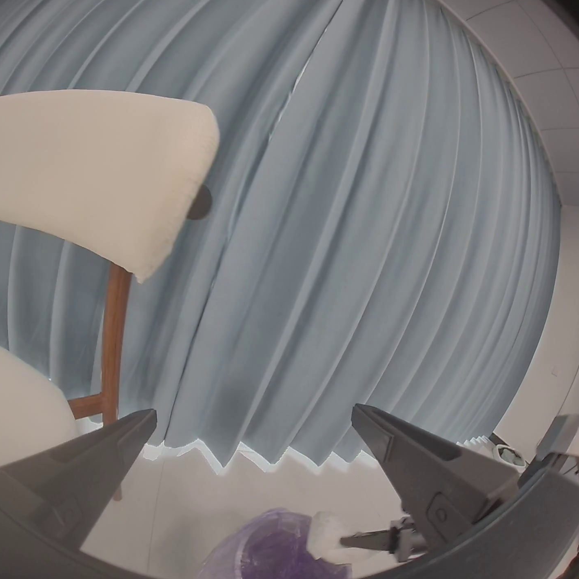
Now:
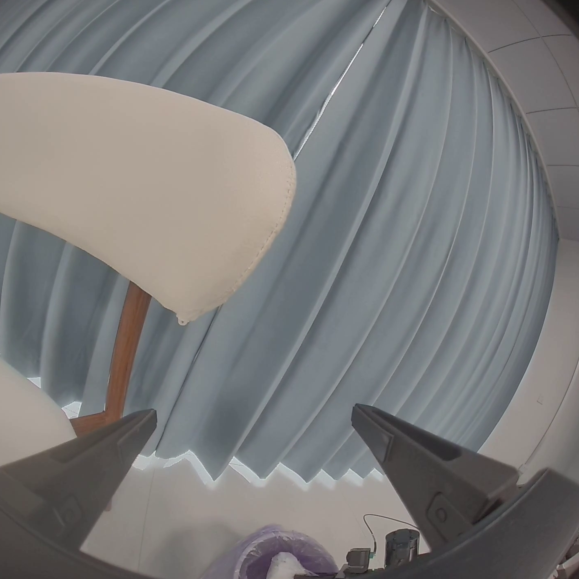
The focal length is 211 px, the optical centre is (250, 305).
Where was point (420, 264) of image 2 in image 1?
[414, 234]
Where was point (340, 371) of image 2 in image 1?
[340, 348]
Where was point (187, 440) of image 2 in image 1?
[194, 428]
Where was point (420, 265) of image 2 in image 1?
[414, 235]
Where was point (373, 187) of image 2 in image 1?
[353, 159]
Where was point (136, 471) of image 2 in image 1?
[146, 462]
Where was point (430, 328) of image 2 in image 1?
[432, 300]
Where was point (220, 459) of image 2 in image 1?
[228, 445]
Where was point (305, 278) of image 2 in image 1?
[294, 256]
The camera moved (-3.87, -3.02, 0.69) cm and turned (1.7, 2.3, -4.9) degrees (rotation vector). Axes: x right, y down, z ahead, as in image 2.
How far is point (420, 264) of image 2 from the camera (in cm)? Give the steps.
Match in image 1: (414, 234)
Lens distortion: too large to triangulate
Estimated depth ≈ 56.1 cm
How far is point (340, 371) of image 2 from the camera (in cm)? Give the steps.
Match in image 1: (340, 348)
Lens distortion: too large to triangulate
Estimated depth ≈ 55.2 cm
